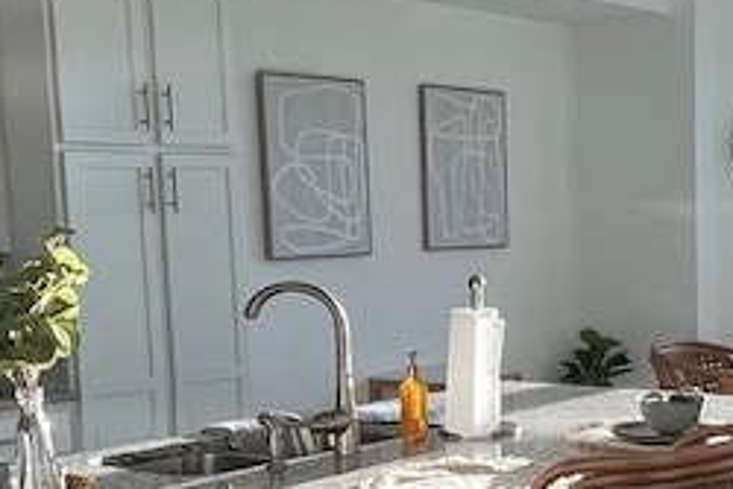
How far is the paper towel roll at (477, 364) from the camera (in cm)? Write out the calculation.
Opposite edges: (475, 308), (471, 438)
True size: about 28.1 cm
Apparent size = sqrt((475 - 471)^2 + (438 - 308)^2) = 130 px
Focal length: about 1340 px
Distance = focal length * true size / apparent size = 1340 * 28.1 / 130 = 289.6 cm
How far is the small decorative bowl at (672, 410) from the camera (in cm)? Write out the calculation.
Opposite edges: (639, 407), (703, 407)
True size: about 12.9 cm
Apparent size = 703 - 639 = 64 px
Distance = focal length * true size / apparent size = 1340 * 12.9 / 64 = 270.1 cm
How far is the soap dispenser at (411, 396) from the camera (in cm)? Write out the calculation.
Opposite edges: (413, 351), (414, 442)
True size: about 19.6 cm
Apparent size = sqrt((414 - 413)^2 + (442 - 351)^2) = 91 px
Distance = focal length * true size / apparent size = 1340 * 19.6 / 91 = 288.6 cm
